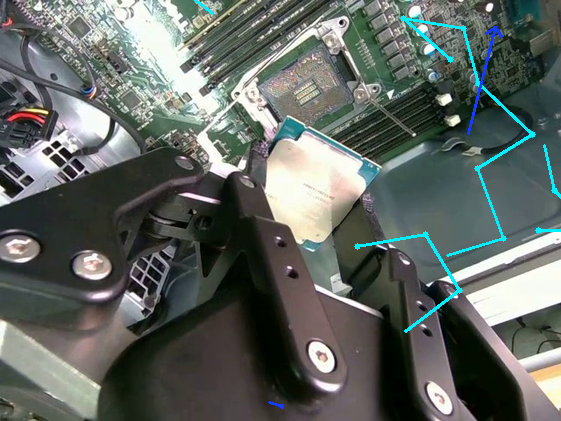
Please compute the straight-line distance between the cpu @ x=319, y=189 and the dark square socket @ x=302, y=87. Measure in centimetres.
15.1cm

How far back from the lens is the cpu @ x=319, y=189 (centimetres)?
14.8cm

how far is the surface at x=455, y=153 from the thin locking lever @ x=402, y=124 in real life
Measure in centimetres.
4.8cm

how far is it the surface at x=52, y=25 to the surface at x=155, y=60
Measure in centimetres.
7.4cm

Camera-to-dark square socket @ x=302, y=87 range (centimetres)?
27.1cm

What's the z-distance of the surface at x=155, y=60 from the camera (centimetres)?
26.2cm

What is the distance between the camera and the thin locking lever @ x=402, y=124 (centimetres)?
28.7cm

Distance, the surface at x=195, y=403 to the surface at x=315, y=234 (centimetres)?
10.8cm

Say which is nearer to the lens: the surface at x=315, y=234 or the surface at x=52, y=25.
the surface at x=315, y=234

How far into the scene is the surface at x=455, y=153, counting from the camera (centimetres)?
27.0cm

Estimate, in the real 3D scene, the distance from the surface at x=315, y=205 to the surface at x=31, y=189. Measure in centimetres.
23.0cm

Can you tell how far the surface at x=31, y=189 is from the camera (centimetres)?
25.9cm

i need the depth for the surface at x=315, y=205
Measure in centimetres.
15.1cm

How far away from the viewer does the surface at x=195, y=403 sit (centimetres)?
5.4cm

